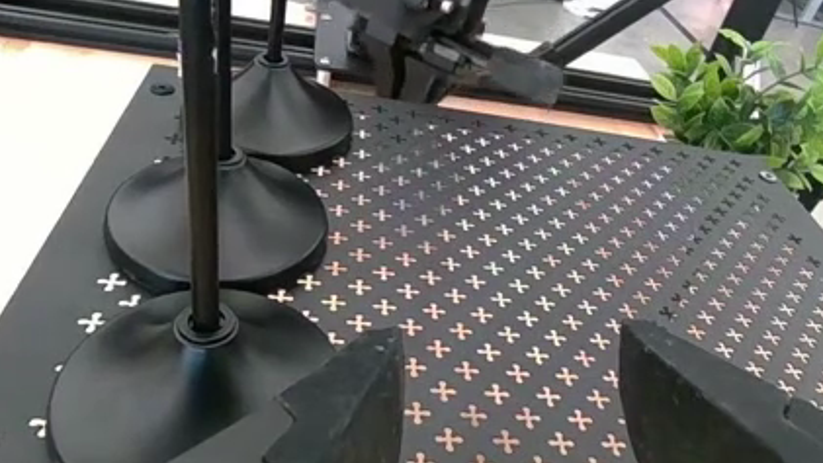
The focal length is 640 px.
**aligned with the holders at (x=196, y=378) within 3 cm? (Y/N)**
N.

**How far is it, along the gripper's heading, from the fingertips to the holders at (x=196, y=378)?**
Approximately 2.4 cm.

